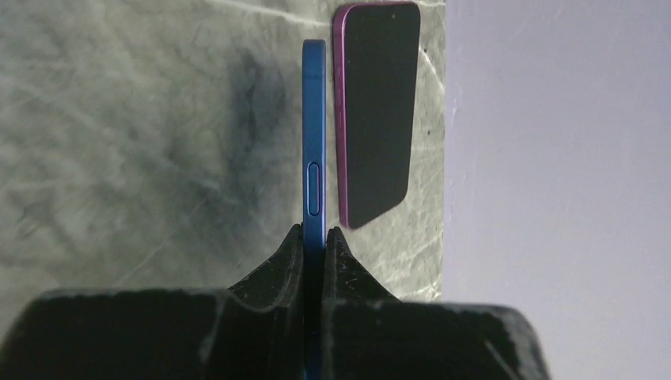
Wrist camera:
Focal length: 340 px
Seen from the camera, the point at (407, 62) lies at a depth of 231 millimetres.
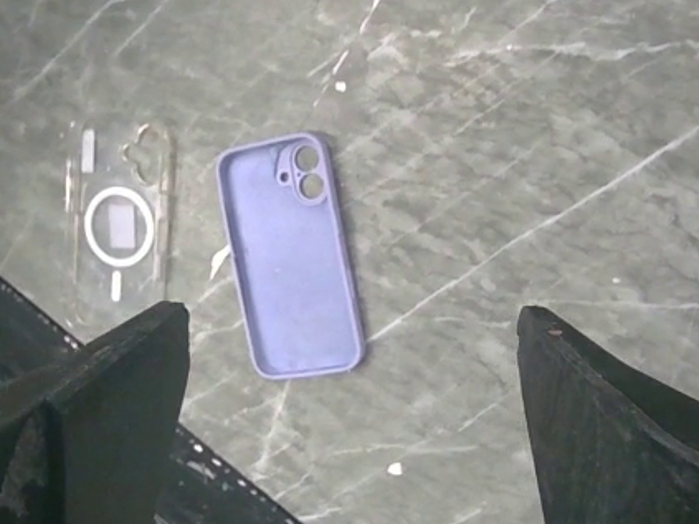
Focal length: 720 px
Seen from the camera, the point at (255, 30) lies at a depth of 457 millimetres.
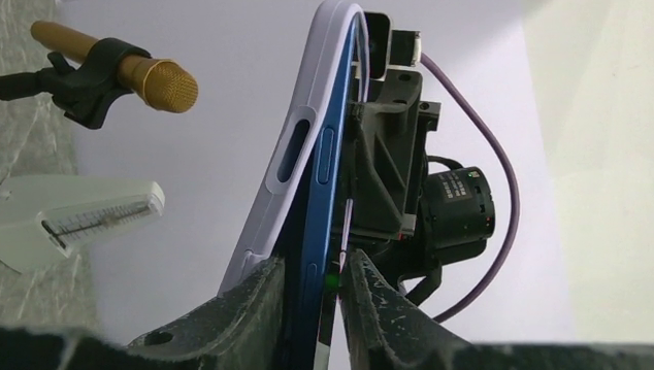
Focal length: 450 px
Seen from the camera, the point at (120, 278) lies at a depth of 796 millimetres.
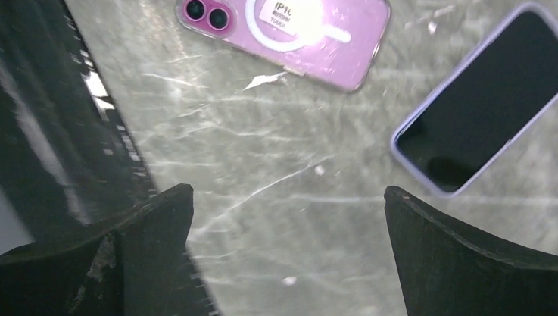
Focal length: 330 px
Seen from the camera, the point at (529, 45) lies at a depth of 236 millimetres.
